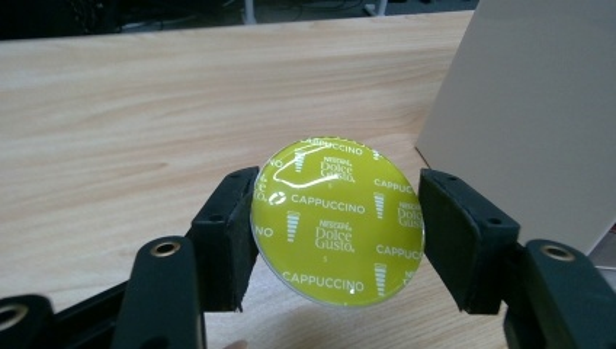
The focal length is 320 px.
Give the depth of the round lime-green foil-topped coffee capsule at (337, 221) relative to the camera. Measure in mm. No need to be exact. Format: JSON
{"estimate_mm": 78}
Distance between point (503, 42) and the round lime-green foil-topped coffee capsule at (337, 221) please
Measure in mm. No need to be exact. Format: JSON
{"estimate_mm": 130}
How far is point (53, 287) from where the picture was taken (mm)? No need to be exact. Format: JSON
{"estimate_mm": 150}
Give me the range from the camera to point (80, 199). Measure in mm. No need to be exact. Format: JSON
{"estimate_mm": 182}
How far is point (503, 42) from where the picture was taken (mm)? No need to be exact. Format: JSON
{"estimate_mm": 146}
Who's farther from the camera here, point (193, 144) or point (369, 188)? Format: JSON
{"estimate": "point (193, 144)"}
Measure the straight-line distance from point (53, 287) to point (417, 256). Measure in mm. No need to be exact. Format: JSON
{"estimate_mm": 169}
What distance separates point (417, 256) from the camera (mm)? No need to be exact. Format: JSON
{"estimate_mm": 81}
